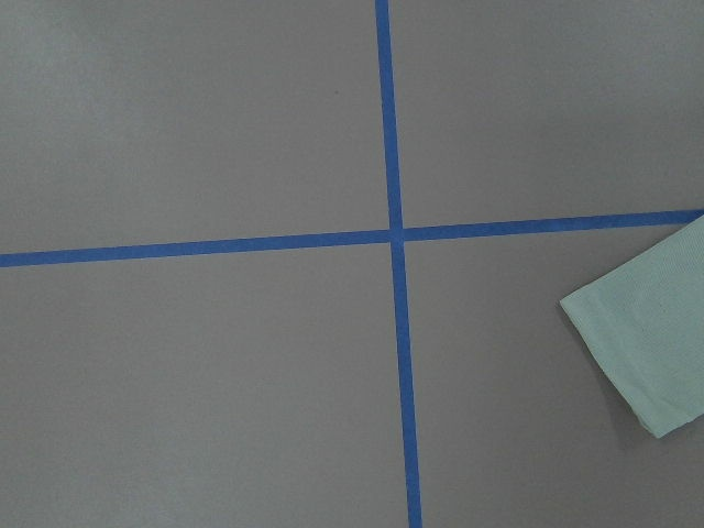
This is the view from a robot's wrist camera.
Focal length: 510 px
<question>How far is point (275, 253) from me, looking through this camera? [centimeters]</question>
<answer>39.1 centimeters</answer>
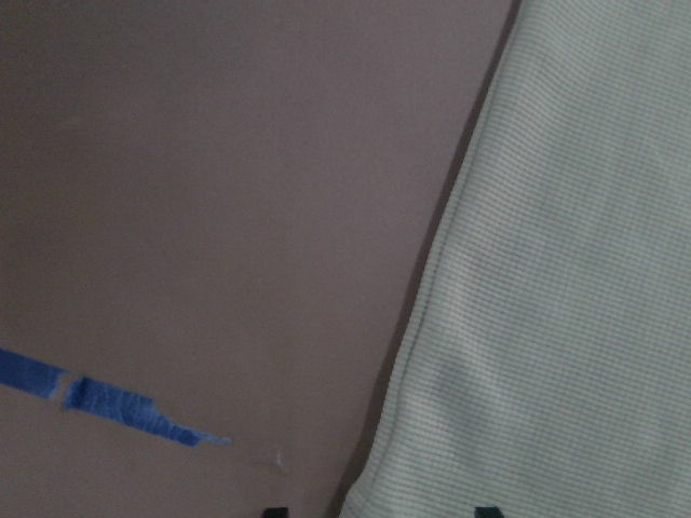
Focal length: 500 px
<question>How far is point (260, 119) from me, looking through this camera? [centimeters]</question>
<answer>16.2 centimeters</answer>
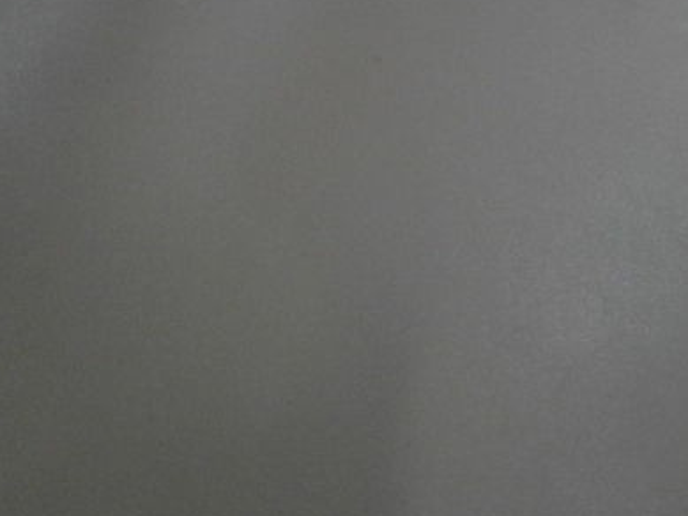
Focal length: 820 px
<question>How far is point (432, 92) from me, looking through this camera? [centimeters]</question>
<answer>26.7 centimeters</answer>
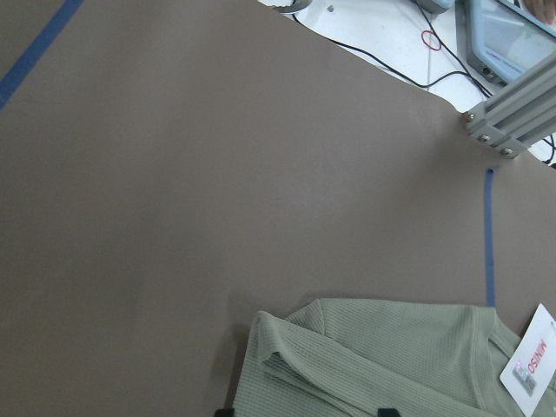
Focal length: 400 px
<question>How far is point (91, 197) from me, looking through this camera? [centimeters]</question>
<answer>25.3 centimeters</answer>
